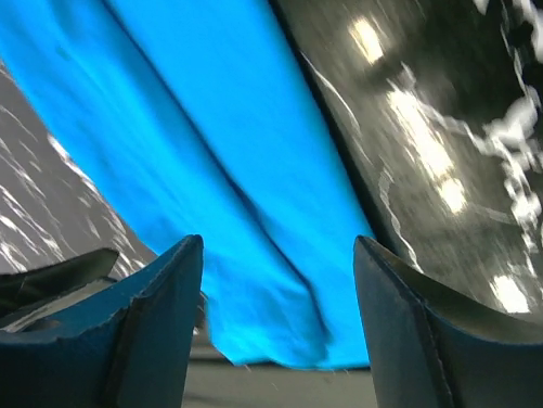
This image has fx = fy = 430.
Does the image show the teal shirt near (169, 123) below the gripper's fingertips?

no

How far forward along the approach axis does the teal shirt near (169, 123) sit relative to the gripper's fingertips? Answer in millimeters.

91 mm

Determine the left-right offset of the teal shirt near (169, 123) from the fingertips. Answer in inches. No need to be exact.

left: 2 in

